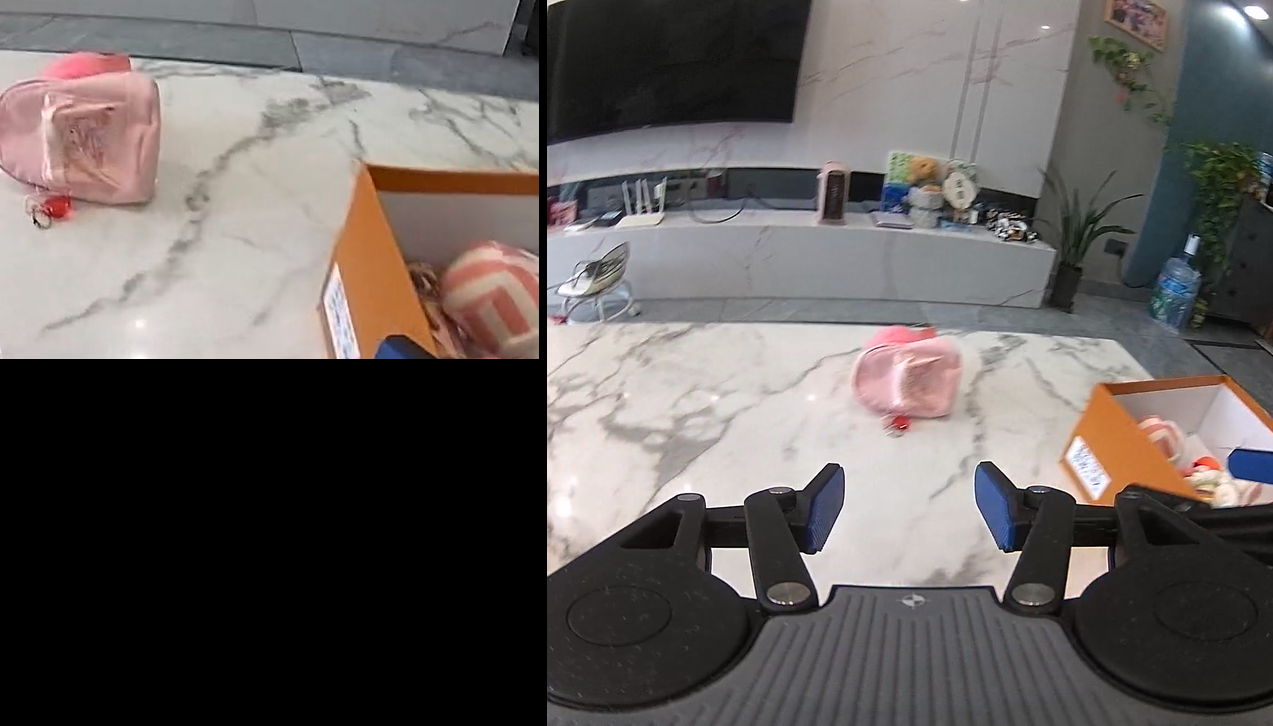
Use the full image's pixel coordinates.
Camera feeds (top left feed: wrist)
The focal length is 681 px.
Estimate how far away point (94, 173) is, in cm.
47.7
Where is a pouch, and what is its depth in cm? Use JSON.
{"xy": [77, 138], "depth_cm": 46.9}
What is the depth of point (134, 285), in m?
0.433
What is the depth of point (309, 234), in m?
0.487
